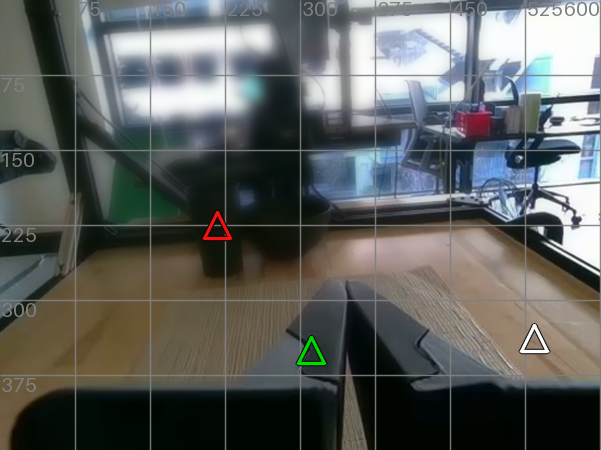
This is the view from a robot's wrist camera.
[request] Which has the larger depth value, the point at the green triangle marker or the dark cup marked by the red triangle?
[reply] The dark cup marked by the red triangle
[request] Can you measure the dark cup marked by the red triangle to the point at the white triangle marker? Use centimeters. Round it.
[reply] Around 41 cm
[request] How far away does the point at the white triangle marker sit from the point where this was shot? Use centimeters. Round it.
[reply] Around 40 cm
